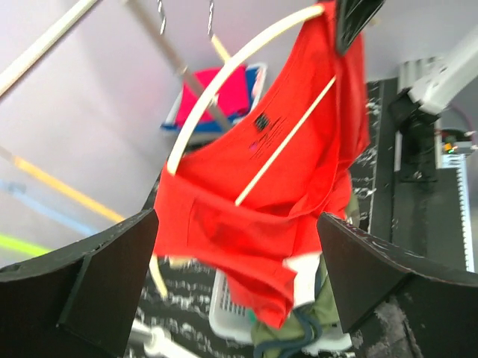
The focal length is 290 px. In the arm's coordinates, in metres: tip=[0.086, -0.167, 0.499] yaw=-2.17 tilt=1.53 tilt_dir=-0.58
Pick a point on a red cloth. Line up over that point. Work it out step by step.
Red cloth: pixel (244, 240)
Spot straight below the gripper: (355, 352)
Offset right in the picture ≈ -0.073 m
Offset up in the picture ≈ 0.084 m
Picture right, in the arm's axes = (cos(yaw), sin(yaw)) = (cos(-2.17), sin(-2.17)) = (-0.564, -0.826)
Picture up, in the arm's axes = (-sin(yaw), cos(yaw)) = (0.826, -0.564)
Move = offset right · picture right + offset up · picture up = -0.073 · (-0.564, -0.826) + 0.084 · (0.826, -0.564) = (0.111, 0.013) m
Target = tip + move = (0.086, -0.167) + (0.111, 0.013) = (0.197, -0.154) m
Length of the move = √(0.111² + 0.013²) = 0.112 m
Lined up before the move (within 0.02 m)? 0.112 ≥ 0.02, so no
